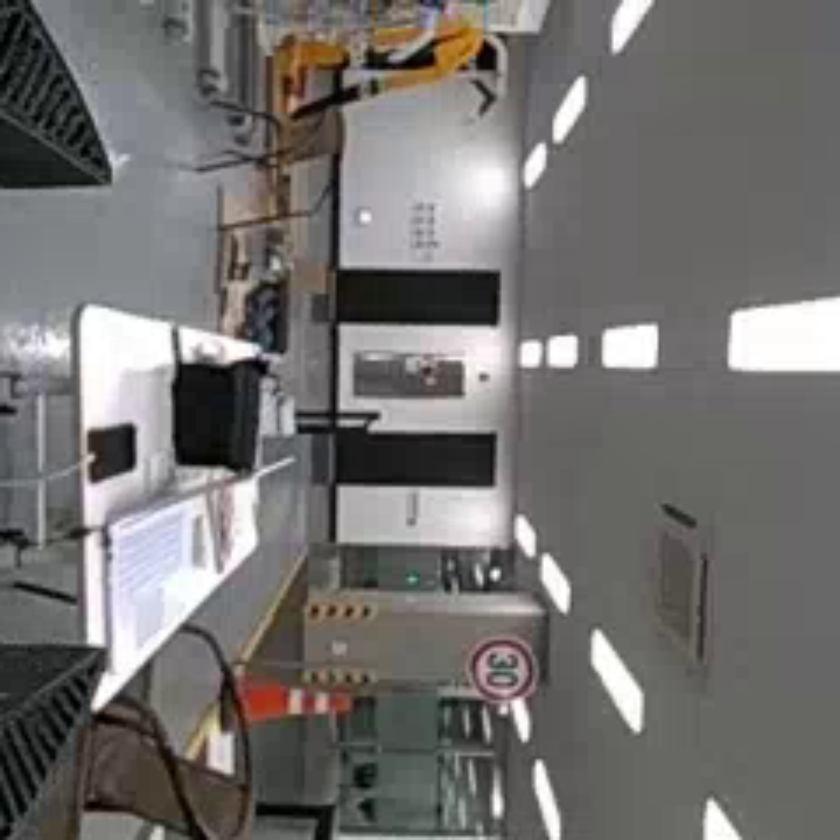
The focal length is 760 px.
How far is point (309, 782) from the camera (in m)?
8.460
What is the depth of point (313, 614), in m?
7.637
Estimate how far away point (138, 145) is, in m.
3.199
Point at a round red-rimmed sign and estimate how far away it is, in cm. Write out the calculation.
Location: (502, 659)
Endpoints: (470, 670), (537, 670)
Size in the image = 537 − 470 = 67 px
Physical size ≈ 46.7 cm
Depth = focal length × physical size ÷ size in the image = 760 × 46.7 ÷ 67 = 529.7 cm
